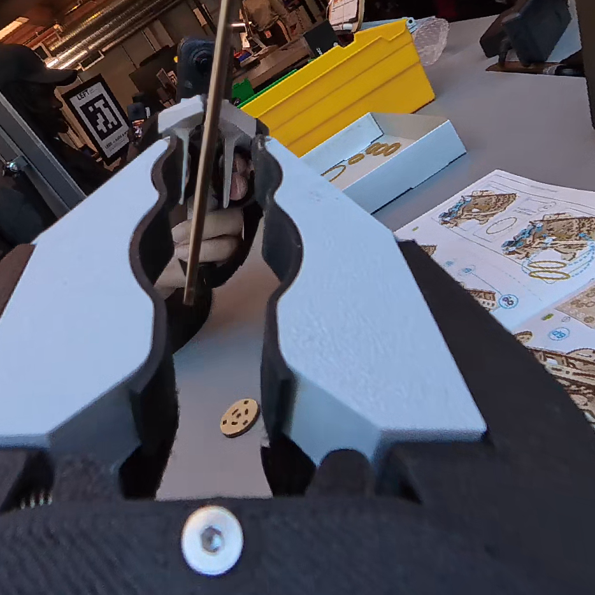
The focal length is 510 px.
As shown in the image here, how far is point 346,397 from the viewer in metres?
0.07

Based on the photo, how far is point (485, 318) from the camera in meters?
0.09

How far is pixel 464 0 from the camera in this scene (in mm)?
4060

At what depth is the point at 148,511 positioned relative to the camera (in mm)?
57

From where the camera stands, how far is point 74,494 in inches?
2.37

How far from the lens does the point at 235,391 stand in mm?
351

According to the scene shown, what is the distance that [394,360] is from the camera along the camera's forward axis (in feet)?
0.26

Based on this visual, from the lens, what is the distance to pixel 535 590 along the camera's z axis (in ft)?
0.19

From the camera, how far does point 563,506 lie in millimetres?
68
